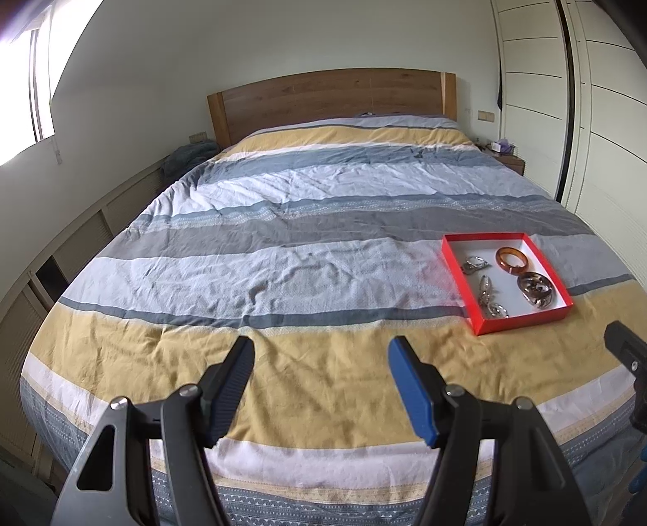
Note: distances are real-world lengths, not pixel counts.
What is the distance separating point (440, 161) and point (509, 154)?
44.07 inches

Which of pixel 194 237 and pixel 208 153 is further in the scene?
pixel 208 153

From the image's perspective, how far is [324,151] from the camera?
1180mm

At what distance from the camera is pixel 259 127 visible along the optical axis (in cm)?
167.6

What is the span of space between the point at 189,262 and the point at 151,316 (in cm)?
16.7

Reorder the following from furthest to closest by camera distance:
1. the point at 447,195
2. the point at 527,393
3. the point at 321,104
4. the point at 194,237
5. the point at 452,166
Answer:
the point at 321,104, the point at 452,166, the point at 447,195, the point at 194,237, the point at 527,393

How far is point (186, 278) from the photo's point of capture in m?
0.48

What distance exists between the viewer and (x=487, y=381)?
24.9 cm

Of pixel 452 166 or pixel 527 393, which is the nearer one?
pixel 527 393

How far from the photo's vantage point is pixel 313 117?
163.4cm

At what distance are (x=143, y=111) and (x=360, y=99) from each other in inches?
63.59

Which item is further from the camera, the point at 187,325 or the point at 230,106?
the point at 230,106

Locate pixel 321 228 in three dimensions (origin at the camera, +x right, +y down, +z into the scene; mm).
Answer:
(-5, -77, 575)

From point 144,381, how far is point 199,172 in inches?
46.30

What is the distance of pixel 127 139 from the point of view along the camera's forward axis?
3.976 ft

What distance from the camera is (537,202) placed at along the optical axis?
2.033 feet

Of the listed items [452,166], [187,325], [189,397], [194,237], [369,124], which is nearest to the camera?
[189,397]

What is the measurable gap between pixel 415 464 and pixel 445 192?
708 millimetres

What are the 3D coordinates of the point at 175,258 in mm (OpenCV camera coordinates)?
(-355, -13, 543)

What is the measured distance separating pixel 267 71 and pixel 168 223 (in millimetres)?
1475

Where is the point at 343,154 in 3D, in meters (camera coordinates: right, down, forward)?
(0.093, -0.498, 1.101)

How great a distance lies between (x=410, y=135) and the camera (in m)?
1.31

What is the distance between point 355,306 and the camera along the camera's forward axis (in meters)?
0.38
